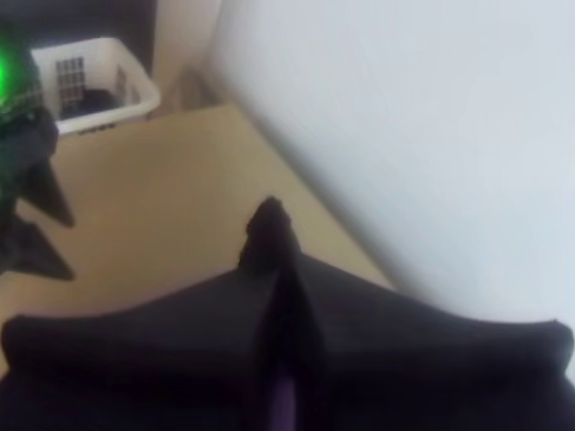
Next, the distance between the spot at (557,45) and the spot at (457,105). Use cm. Roughly is fine.
18
What depth does the camera see the spot at (86,214) at in cm? Roughly is fine.
56
Which lies at a shorter distance from the camera: the spot at (494,187) or the spot at (201,20)?
spot at (494,187)
